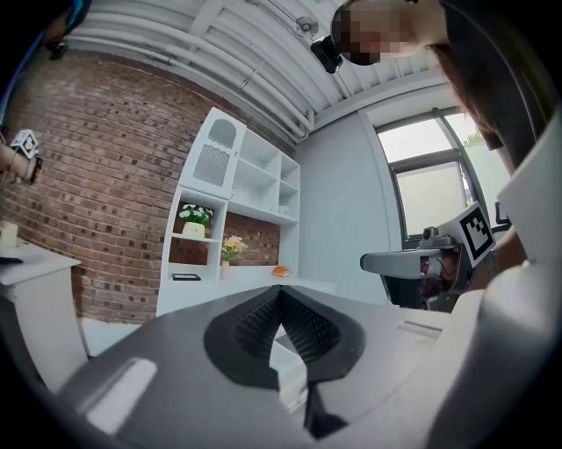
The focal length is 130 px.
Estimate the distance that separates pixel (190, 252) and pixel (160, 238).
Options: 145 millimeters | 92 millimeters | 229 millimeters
229 millimeters
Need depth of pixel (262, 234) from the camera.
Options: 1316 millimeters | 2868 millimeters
1316 millimeters
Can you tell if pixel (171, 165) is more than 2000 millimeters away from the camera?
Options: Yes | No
No
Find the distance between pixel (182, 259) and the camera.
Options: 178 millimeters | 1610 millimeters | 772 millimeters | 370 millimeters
772 millimeters
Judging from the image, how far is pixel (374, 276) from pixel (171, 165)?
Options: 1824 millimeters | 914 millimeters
1824 millimeters
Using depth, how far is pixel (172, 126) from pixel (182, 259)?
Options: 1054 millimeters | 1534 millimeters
1054 millimeters
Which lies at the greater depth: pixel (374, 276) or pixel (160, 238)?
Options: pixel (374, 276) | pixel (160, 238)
pixel (374, 276)
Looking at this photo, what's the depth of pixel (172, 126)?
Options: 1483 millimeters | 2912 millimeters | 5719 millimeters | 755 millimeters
755 millimeters
